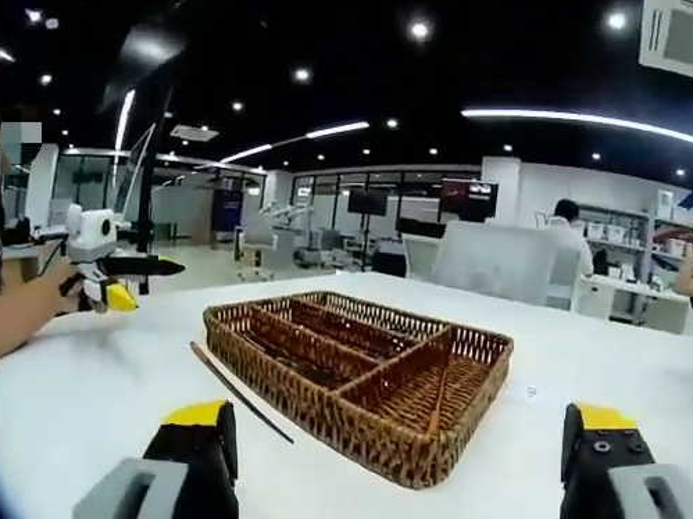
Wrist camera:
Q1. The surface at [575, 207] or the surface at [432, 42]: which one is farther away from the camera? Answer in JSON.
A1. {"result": "surface at [432, 42]"}

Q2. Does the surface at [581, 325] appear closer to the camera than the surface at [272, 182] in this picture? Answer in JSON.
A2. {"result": true}

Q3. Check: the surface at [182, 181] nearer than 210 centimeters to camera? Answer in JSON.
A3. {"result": false}

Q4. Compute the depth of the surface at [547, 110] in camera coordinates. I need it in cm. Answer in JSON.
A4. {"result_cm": 255}

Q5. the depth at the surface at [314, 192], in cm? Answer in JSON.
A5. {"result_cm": 620}

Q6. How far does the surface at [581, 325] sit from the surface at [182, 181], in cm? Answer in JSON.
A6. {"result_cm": 644}

